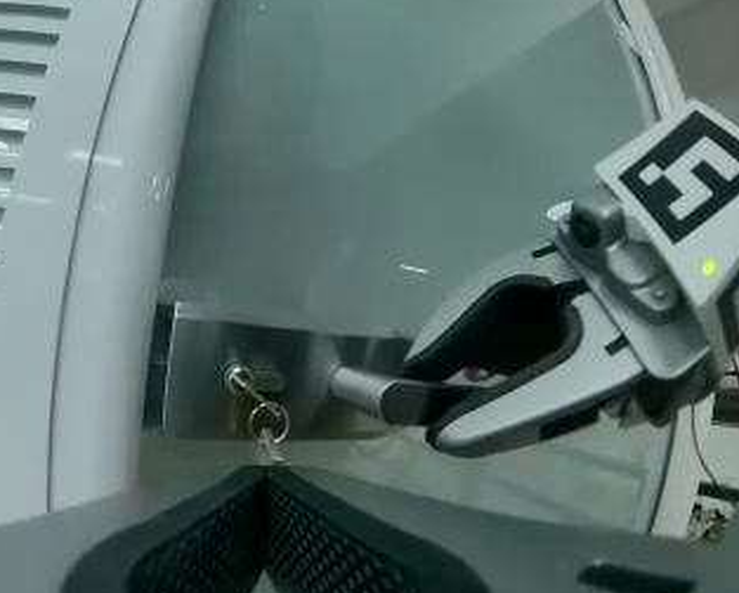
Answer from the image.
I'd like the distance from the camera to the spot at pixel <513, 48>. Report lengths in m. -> 0.362 metres
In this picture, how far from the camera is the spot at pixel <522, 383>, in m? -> 0.163 metres
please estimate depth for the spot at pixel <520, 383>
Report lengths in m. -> 0.163 metres
